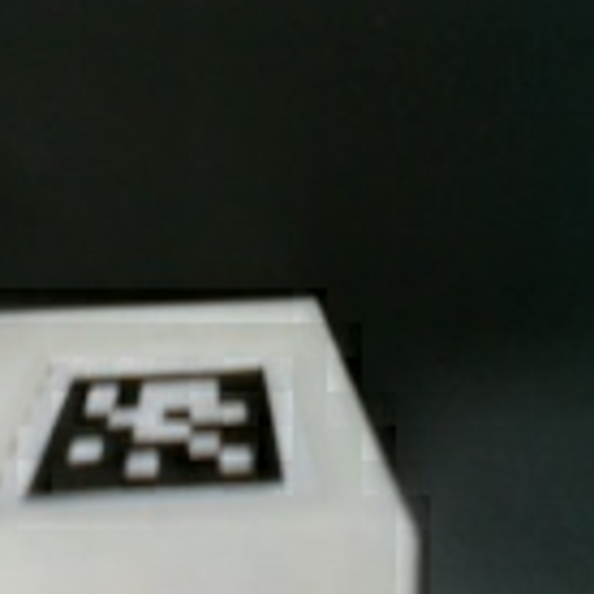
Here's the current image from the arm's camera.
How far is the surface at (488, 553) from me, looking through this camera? approx. 0.102 metres
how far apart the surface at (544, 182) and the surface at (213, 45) approx. 0.046 metres
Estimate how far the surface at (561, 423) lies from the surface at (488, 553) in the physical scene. approx. 0.015 metres
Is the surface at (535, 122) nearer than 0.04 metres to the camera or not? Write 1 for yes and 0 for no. 0
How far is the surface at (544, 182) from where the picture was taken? approx. 0.097 metres
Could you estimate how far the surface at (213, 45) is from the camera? approx. 0.089 metres
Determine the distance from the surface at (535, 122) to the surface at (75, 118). approx. 0.062 metres
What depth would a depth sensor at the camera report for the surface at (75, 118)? approx. 0.088 metres
